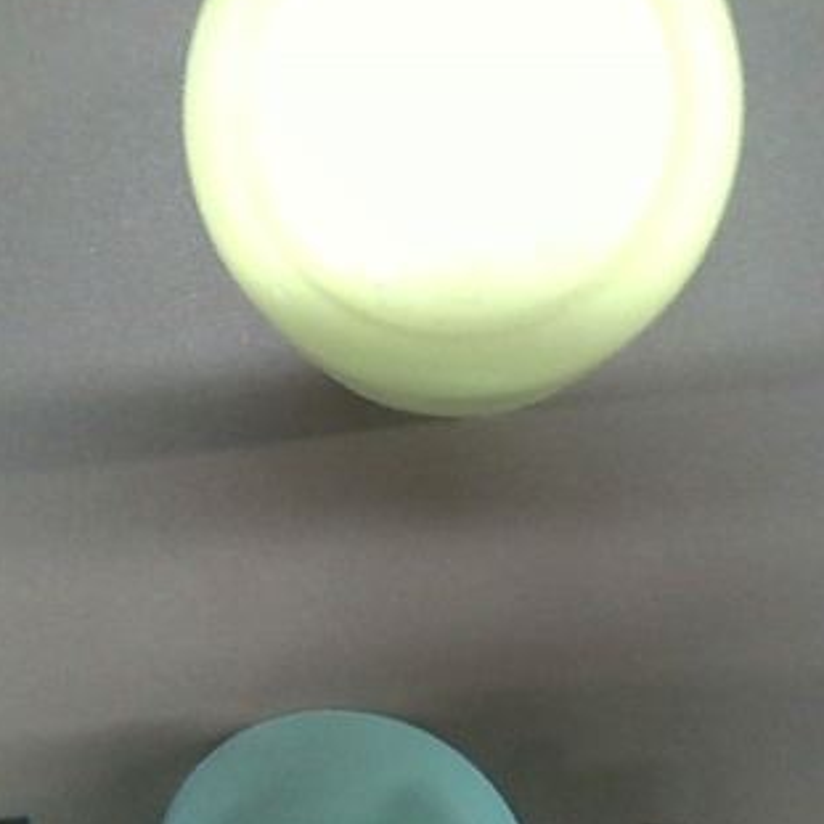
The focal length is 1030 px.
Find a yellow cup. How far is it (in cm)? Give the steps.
Position in the image: (464, 115)
Endpoints: (184, 128), (743, 128)
Size in pixels = 743 − 184 = 559 px
Real size ≈ 5.5 cm
Distance = focal length × real size ÷ size in pixels = 1030 × 5.5 ÷ 559 = 10.1 cm
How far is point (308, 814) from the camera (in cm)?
16.6
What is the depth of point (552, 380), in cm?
10.7
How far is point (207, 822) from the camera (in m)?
0.17
